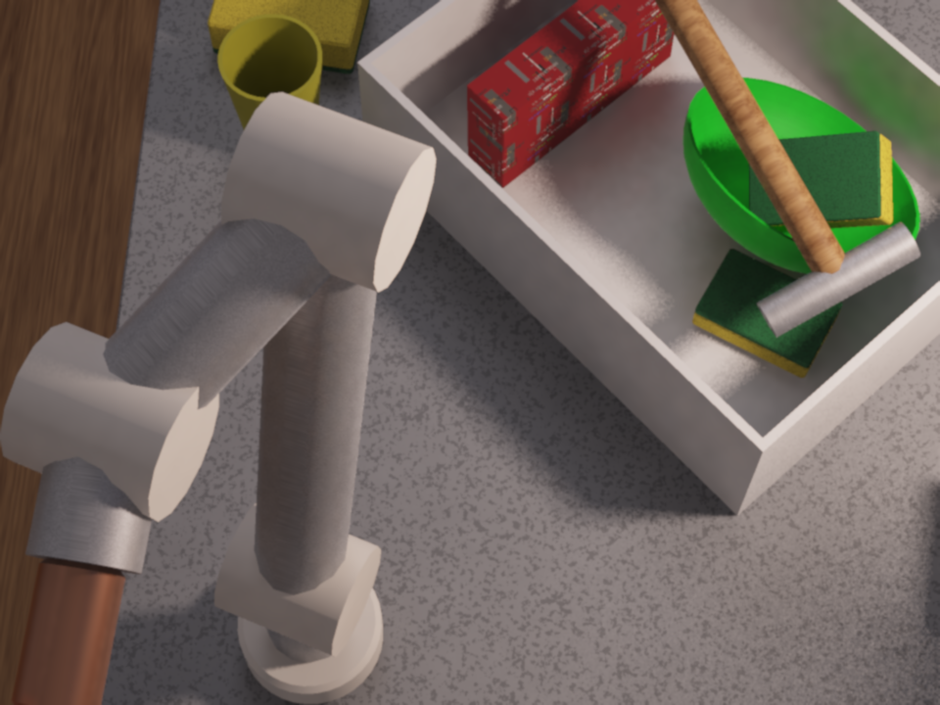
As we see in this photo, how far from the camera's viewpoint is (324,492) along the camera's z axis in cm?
103.2

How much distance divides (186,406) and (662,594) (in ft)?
1.655

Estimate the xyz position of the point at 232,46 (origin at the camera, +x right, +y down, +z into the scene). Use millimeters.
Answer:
(-173, -222, 1348)

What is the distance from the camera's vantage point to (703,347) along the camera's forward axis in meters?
1.353

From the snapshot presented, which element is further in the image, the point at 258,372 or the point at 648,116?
the point at 648,116

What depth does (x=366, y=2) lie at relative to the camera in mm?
1463

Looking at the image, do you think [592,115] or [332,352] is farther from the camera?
[592,115]

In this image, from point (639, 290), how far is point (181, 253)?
0.343 meters

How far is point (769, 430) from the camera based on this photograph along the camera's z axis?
1.326 m

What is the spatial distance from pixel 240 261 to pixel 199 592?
466mm

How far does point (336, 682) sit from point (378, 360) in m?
0.251

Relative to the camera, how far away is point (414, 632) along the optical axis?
4.147 feet

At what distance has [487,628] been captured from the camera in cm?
126.6

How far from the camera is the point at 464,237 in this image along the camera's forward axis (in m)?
1.375

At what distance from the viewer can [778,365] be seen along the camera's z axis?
4.405ft

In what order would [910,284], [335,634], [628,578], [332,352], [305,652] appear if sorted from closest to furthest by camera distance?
[332,352]
[335,634]
[305,652]
[628,578]
[910,284]

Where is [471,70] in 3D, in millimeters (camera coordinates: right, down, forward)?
(1, -219, 1441)

